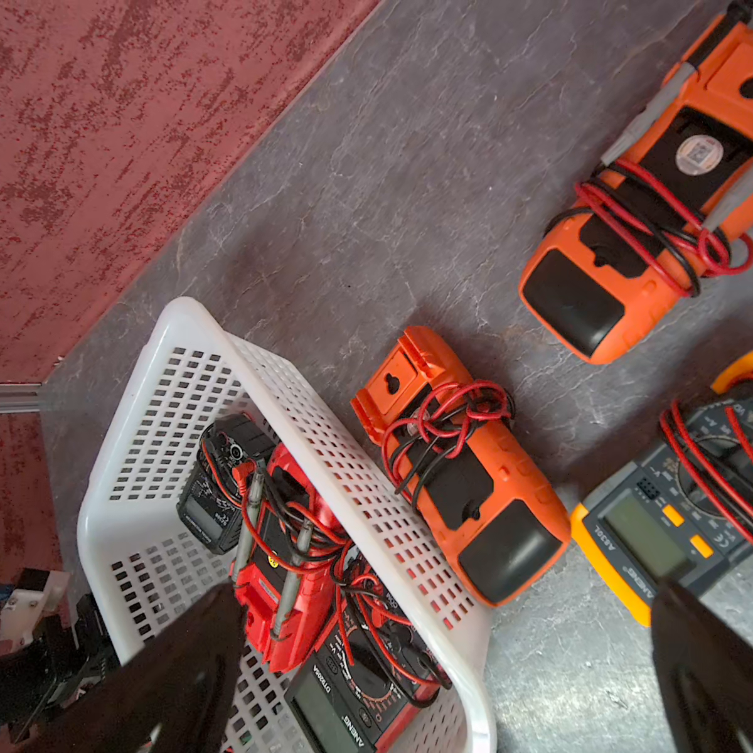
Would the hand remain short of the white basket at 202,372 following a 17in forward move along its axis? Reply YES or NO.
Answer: NO
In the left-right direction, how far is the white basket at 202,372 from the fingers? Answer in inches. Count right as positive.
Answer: -8.2
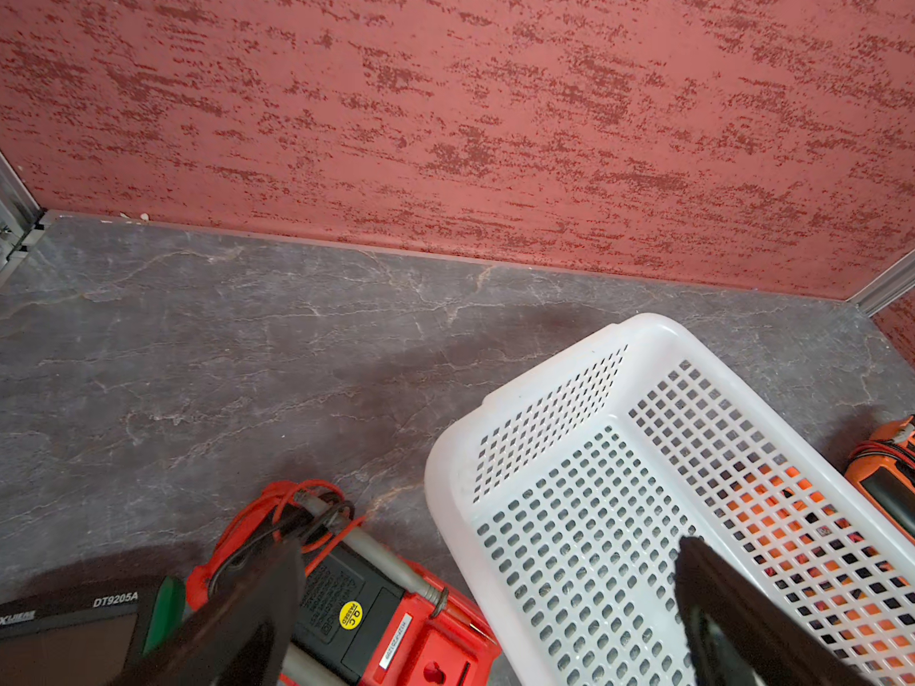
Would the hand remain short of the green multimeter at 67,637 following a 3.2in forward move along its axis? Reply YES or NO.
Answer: NO
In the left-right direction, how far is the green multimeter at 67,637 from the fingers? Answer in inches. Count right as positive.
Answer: -8.5
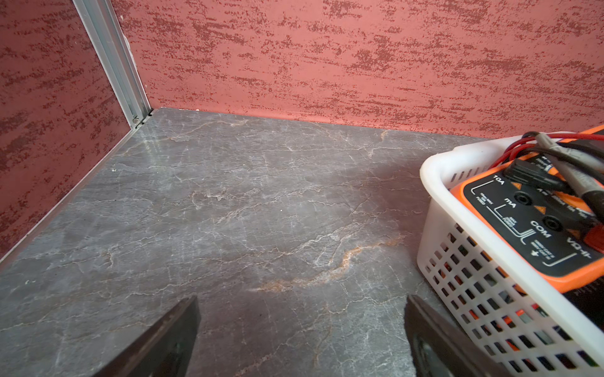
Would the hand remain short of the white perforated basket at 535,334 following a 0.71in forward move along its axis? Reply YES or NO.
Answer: NO
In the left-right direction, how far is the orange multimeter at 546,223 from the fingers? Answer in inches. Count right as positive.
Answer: 6.0
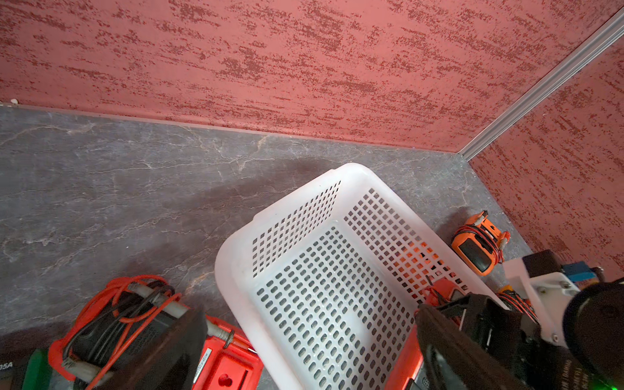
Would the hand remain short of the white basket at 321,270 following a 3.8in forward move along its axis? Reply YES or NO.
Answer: YES
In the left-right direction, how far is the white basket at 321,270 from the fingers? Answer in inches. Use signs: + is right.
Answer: 0.7
